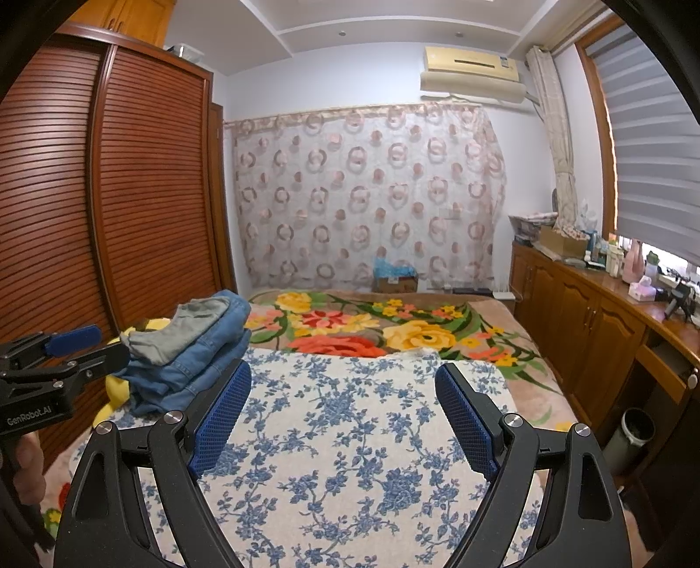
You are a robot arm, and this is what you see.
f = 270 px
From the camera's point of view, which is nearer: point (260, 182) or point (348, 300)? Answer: point (348, 300)
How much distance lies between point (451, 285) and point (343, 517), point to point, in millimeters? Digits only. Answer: 2087
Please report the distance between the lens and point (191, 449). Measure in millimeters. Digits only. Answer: 63
